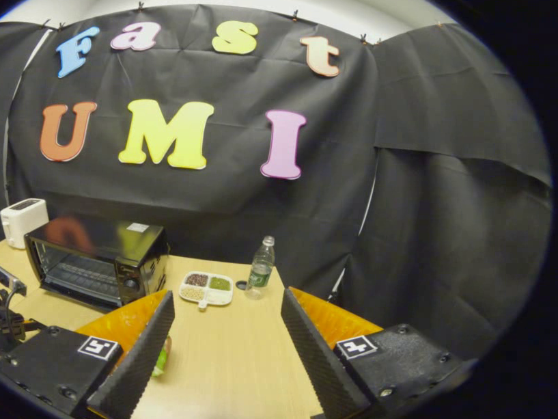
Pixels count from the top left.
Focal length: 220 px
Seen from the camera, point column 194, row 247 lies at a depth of 80.2 centimetres.
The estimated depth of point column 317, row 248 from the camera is 93.8 centimetres.
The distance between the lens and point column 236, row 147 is 75.9 centimetres.
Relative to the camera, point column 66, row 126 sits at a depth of 51.3 centimetres.
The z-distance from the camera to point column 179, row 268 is 64.9 centimetres.
